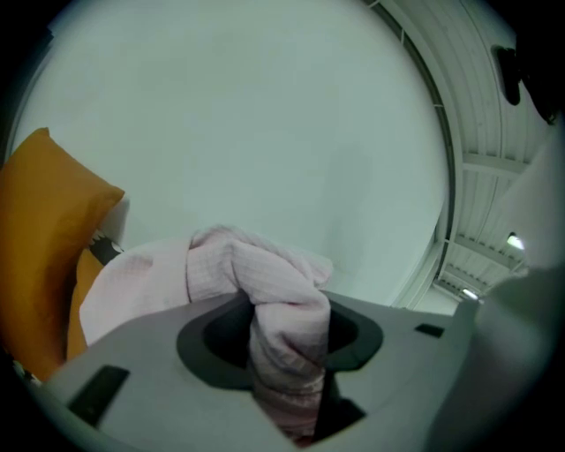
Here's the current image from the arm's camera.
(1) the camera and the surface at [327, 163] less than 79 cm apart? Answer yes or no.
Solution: Yes
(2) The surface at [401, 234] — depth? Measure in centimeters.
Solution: The camera is 61.6 cm from the surface at [401, 234].
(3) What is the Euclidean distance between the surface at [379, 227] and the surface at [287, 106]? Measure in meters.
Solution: Roughly 0.563 m.
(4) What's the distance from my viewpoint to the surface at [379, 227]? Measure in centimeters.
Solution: 50.5 cm from the camera.
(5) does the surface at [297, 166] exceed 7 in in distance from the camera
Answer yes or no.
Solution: Yes
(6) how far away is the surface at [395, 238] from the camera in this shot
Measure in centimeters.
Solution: The camera is 59.6 cm from the surface at [395, 238].
